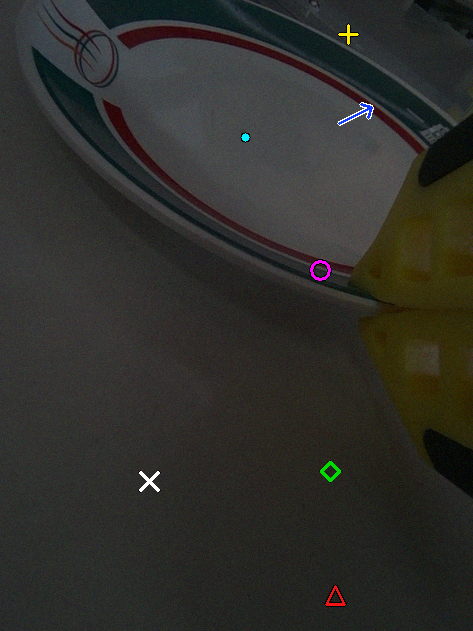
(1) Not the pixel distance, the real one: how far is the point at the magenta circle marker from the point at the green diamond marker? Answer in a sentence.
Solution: That's roughly 4.7 cm.
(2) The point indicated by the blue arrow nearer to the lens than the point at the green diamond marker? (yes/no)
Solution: no
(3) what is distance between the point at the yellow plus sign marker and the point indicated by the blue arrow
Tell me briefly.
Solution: Roughly 17.8 cm in a straight line.
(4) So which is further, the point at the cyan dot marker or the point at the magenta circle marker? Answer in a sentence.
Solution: That's the point at the cyan dot marker.
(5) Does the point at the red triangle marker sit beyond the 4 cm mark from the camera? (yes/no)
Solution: yes
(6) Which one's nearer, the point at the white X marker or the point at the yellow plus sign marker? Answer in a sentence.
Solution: That would be the point at the white X marker.
